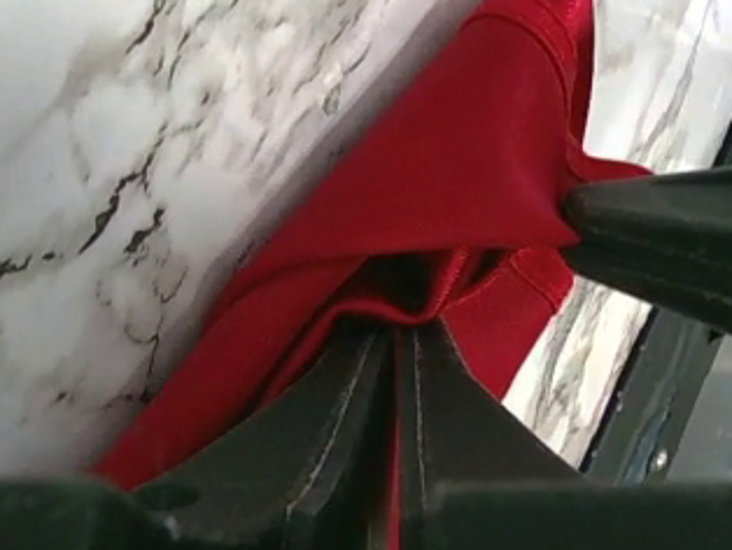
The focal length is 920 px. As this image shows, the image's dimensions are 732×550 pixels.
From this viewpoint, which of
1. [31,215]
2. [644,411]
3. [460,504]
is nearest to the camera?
[460,504]

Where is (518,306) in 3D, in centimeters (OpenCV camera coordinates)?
(3.2, 0.6, 19.1)

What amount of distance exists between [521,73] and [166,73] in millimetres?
60

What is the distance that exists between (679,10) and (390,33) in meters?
0.158

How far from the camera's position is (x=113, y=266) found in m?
0.108

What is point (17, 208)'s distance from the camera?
0.310 ft

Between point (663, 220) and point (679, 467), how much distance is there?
1.266 feet

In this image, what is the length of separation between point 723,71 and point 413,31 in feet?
0.755

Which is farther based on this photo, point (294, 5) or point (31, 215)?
point (294, 5)

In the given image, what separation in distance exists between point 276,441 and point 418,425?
0.046 feet

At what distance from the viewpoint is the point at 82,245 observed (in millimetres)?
103

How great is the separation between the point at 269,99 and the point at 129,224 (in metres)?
0.027

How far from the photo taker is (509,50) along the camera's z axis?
142 mm

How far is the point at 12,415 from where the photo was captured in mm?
103

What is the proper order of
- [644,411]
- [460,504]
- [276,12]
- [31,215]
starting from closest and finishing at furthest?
[460,504] < [31,215] < [276,12] < [644,411]

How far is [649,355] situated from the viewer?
36.4cm

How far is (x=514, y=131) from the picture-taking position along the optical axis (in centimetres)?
13.7

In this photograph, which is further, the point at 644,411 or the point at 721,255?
the point at 644,411

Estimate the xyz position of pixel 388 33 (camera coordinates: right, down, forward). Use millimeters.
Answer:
(4, -38, 140)

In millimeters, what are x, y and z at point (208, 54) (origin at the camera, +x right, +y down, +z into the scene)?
(-19, -27, 110)

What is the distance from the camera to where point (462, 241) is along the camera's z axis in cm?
12.7

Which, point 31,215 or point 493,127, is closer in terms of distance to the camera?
point 31,215

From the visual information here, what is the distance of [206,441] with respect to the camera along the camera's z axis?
0.120 metres
